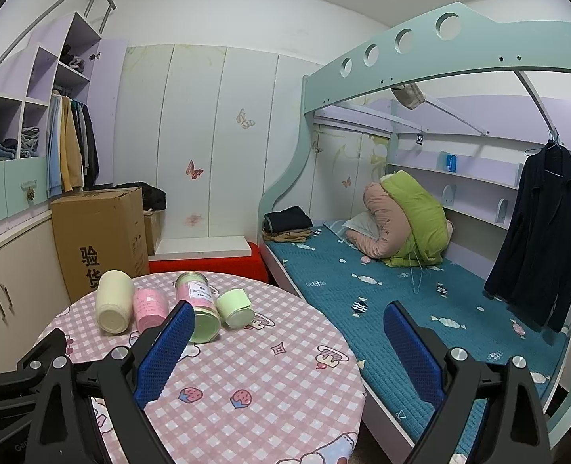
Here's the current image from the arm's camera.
* **point (474,248) z-depth:** 4.2 feet
* **point (198,179) z-depth:** 5.4 feet
* **point (83,233) z-depth:** 2.8 feet
* **point (370,177) z-depth:** 6.8 feet
